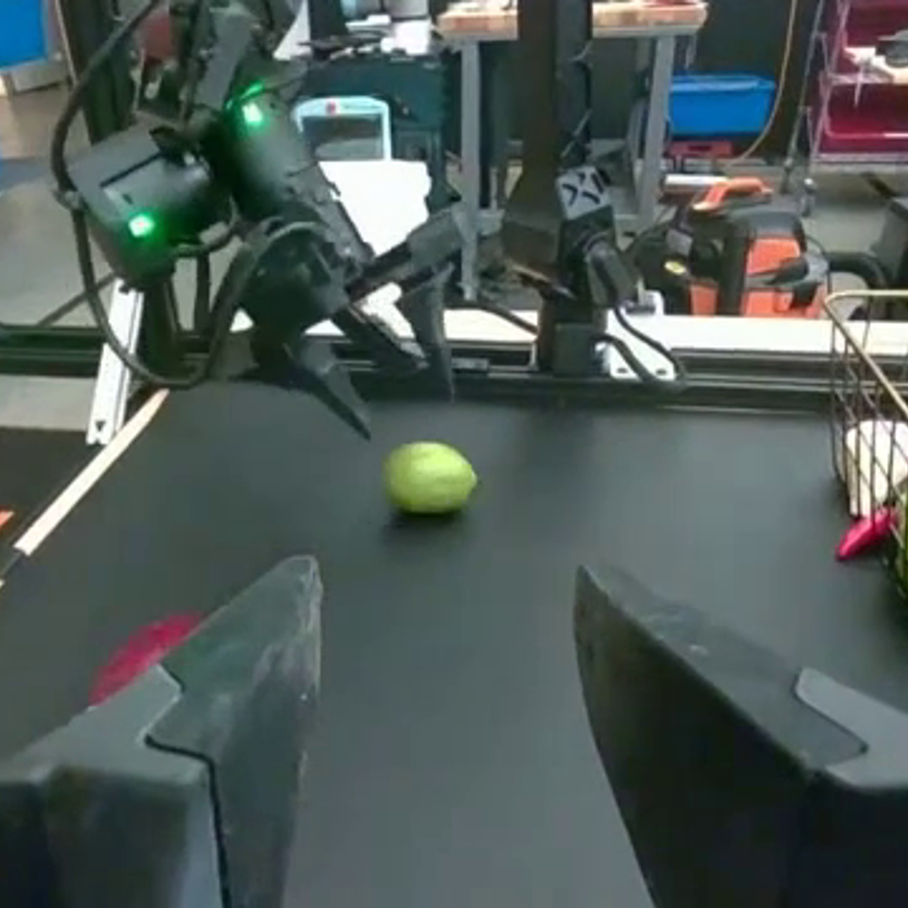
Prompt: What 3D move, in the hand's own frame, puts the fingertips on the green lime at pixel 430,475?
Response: right 0.024 m; down 0.143 m; forward 0.401 m

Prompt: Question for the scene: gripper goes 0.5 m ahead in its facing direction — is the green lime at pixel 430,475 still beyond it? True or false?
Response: false

